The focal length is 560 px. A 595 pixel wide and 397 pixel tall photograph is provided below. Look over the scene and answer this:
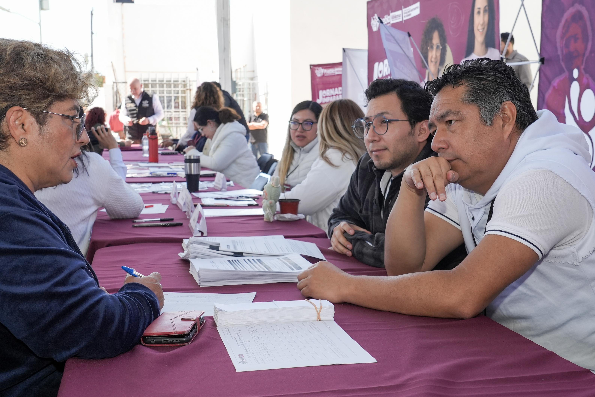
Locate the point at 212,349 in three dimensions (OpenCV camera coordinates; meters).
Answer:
(-0.16, 0.28, 1.04)

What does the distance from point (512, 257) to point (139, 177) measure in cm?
340

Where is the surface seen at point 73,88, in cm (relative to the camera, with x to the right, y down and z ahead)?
(-47, -23, 117)

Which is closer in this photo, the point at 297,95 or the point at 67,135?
the point at 67,135

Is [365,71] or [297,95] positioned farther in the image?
[297,95]

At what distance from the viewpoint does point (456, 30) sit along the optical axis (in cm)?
456

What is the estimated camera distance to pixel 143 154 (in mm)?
6428

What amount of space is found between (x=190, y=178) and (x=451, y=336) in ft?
8.25

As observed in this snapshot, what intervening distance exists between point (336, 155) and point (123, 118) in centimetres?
1113

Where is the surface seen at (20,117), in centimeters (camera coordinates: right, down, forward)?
(-55, -16, 109)

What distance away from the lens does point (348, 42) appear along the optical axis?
35.3 ft

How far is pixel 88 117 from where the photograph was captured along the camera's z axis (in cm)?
376

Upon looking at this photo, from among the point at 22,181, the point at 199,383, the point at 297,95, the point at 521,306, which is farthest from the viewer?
the point at 297,95

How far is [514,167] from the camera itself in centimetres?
136

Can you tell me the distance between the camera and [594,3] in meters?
3.16

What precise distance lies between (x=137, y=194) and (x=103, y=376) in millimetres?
1754

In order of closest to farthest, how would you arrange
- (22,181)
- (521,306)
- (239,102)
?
(22,181) → (521,306) → (239,102)

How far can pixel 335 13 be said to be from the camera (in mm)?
10646

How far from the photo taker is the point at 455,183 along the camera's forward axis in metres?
1.68

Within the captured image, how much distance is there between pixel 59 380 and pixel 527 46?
25.8 ft

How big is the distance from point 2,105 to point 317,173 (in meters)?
2.13

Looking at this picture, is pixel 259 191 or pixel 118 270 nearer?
pixel 118 270

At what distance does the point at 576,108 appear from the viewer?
11.0ft
